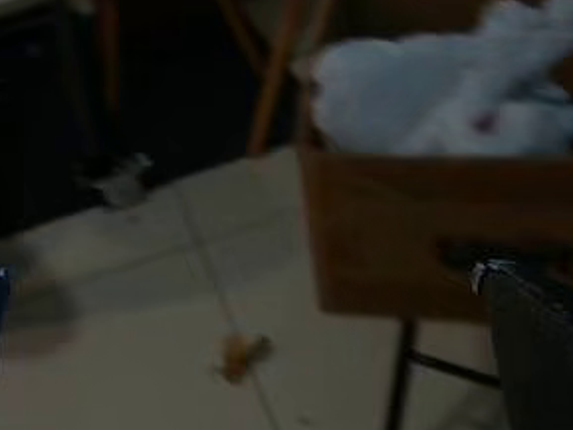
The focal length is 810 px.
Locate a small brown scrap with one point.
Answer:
(240, 351)

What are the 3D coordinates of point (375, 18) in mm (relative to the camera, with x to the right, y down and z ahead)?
(87, -196, 811)

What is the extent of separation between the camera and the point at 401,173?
0.567 meters

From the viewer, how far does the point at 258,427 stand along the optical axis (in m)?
1.054

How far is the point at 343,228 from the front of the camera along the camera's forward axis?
61.6 centimetres

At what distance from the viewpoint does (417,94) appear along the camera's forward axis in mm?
598

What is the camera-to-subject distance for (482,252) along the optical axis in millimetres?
603

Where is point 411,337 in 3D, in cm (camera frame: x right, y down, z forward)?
(13.4, 13.2, 92.1)

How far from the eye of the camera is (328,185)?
0.590 meters

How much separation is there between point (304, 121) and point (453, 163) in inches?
4.69

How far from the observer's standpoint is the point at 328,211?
1.992ft

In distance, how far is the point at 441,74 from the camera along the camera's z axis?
60.4 centimetres

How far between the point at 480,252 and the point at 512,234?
0.029 metres

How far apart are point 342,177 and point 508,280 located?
0.474 m
